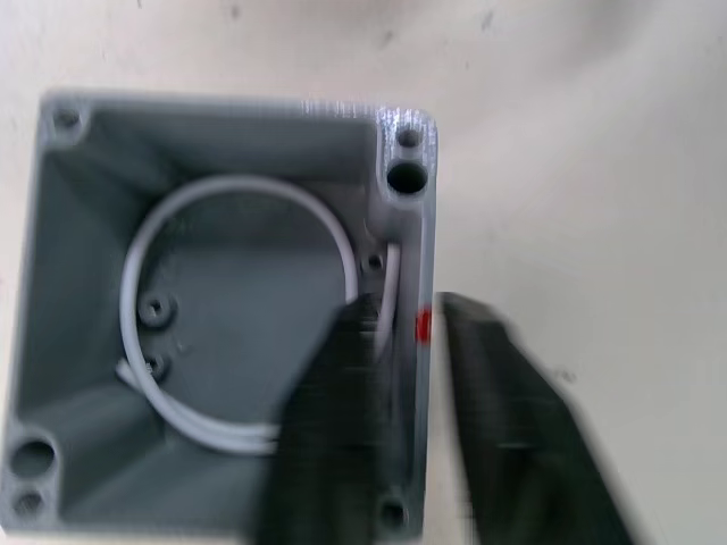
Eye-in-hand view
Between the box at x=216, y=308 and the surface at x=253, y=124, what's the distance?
Approx. 1.9 in
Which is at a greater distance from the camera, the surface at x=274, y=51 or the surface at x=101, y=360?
The surface at x=274, y=51
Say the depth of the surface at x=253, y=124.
Approx. 3.4 in
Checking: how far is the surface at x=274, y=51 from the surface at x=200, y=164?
Approx. 1.7 in
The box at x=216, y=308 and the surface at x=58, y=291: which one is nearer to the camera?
The surface at x=58, y=291
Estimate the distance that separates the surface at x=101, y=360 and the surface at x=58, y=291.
Approx. 0.8 in
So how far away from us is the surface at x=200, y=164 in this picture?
Approx. 4.0 in
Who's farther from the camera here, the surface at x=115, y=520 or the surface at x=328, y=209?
The surface at x=328, y=209
